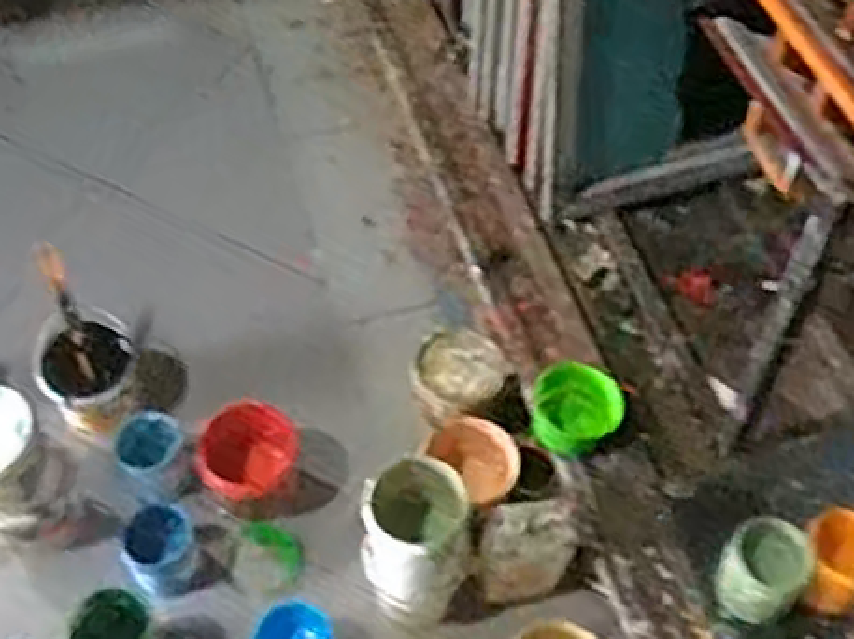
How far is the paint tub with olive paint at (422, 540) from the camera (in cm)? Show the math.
Edges: (415, 455), (415, 626)
Actual size ~ 20.9 cm
Size in the image = 626 - 455 = 171 px
Focal length ~ 1140 px
Depth = focal length * actual size / size in the image = 1140 * 20.9 / 171 = 139.3 cm
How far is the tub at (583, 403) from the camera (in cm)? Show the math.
Edges: (528, 409), (627, 409)
Actual size ~ 13.2 cm
Size in the image = 627 - 528 = 99 px
Depth = focal length * actual size / size in the image = 1140 * 13.2 / 99 = 152.0 cm
